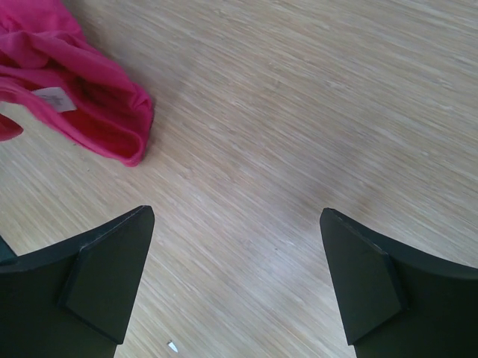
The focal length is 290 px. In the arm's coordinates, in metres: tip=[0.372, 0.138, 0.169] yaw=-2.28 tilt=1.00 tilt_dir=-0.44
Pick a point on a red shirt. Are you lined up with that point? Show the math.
Red shirt: pixel (89, 112)
Where the gripper would land if lowered straight down: (295, 207)
Offset right in the image: about -0.227 m
Offset up in the image: about 0.107 m
Image right, in the arm's axes = (cos(yaw), sin(yaw)) = (cos(-2.28), sin(-2.28)) = (-0.651, -0.759)
Image up, in the arm's axes = (-sin(yaw), cos(yaw)) = (0.759, -0.651)
Move = offset right * image right + offset up * image up = -0.227 * (-0.651, -0.759) + 0.107 * (0.759, -0.651) = (0.229, 0.103) m
Goal = tip + move = (0.372, 0.138) + (0.229, 0.103) = (0.601, 0.241) m
Distance to move = sqrt(0.229^2 + 0.103^2) = 0.251 m
Lined up (within 0.02 m)? 0.251 >= 0.02, so no
